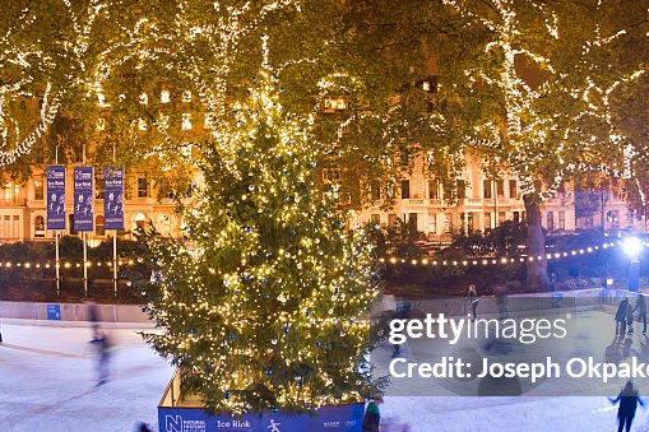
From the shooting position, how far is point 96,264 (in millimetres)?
46818

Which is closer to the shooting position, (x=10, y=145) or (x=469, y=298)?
(x=469, y=298)

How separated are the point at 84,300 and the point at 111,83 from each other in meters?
10.0

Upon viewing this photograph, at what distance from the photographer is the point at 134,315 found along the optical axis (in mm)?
35235

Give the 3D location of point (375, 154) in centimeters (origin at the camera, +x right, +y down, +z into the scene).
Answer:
(219, -268, 4541)

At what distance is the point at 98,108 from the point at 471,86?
16.0 m

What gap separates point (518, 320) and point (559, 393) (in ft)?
37.0

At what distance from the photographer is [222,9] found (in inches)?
1702

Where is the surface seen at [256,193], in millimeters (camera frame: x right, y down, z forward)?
(-1171, -397, 17803)

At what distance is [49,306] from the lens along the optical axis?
35.9 m

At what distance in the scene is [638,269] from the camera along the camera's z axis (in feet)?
141

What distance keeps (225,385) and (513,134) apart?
29697 mm

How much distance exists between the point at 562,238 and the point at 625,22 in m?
12.9

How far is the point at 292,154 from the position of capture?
1814cm

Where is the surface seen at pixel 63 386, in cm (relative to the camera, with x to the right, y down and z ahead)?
(-604, 395, 2357)

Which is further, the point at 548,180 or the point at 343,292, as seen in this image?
the point at 548,180

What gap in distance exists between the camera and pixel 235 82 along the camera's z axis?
43514 millimetres

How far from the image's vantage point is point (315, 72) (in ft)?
146

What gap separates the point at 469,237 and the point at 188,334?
34.5 m

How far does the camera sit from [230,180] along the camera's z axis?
18.2m

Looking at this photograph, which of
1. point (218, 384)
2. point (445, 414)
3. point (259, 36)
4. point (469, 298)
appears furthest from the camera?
point (259, 36)

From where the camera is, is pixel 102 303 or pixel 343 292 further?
pixel 102 303

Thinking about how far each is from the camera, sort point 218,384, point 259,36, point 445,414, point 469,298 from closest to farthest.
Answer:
point 218,384 < point 445,414 < point 469,298 < point 259,36
